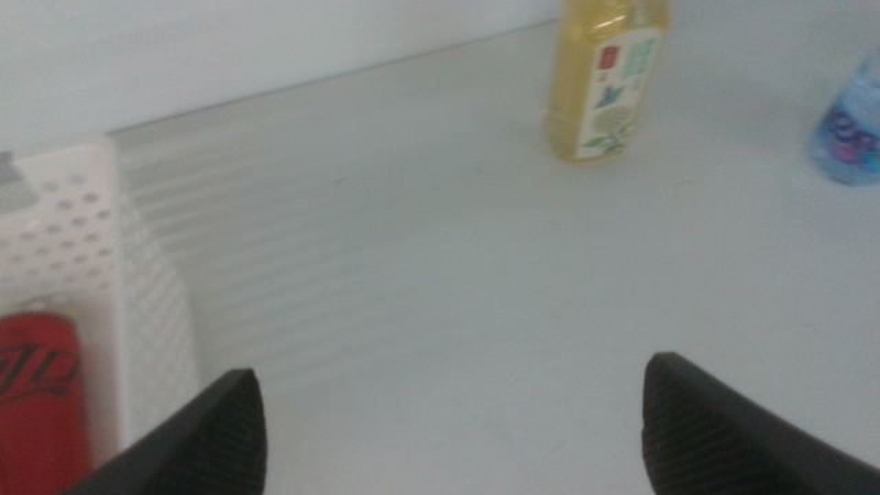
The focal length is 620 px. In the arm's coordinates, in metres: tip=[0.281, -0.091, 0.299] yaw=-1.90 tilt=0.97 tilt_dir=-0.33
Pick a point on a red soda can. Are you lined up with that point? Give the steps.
Red soda can: at (39, 403)
Spot straight below the gripper: below the image
Offset right in the image ≈ -0.227 m
Offset up in the image ≈ 0.085 m
Image right, in the arm's axes = (cos(yaw), sin(yaw)) = (cos(-1.90), sin(-1.90)) = (-0.323, -0.946)
Image up, in the arm's axes = (-sin(yaw), cos(yaw)) = (0.946, -0.323)
Move = offset right × image right + offset up × image up = -0.227 × (-0.323, -0.946) + 0.085 × (0.946, -0.323) = (0.154, 0.187) m
Goal = tip + move = (0.281, -0.091) + (0.154, 0.187) = (0.435, 0.096) m
Distance to move = √(0.154² + 0.187²) = 0.242 m
Lined up (within 0.02 m)? 0.242 ≥ 0.02, so no
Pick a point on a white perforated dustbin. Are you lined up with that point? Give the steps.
White perforated dustbin: at (83, 235)
Spot straight below the gripper: below the image
Offset right in the image ≈ -0.225 m
Offset up in the image ≈ 0.186 m
Image right, in the arm's axes = (cos(yaw), sin(yaw)) = (cos(-1.90), sin(-1.90)) = (-0.323, -0.946)
Image up, in the arm's axes = (-sin(yaw), cos(yaw)) = (0.946, -0.323)
Move = offset right × image right + offset up × image up = -0.225 × (-0.323, -0.946) + 0.186 × (0.946, -0.323) = (0.249, 0.153) m
Goal = tip + move = (0.281, -0.091) + (0.249, 0.153) = (0.530, 0.062) m
Distance to move = √(0.249² + 0.153²) = 0.292 m
Lined up (within 0.02 m)? 0.292 ≥ 0.02, so no
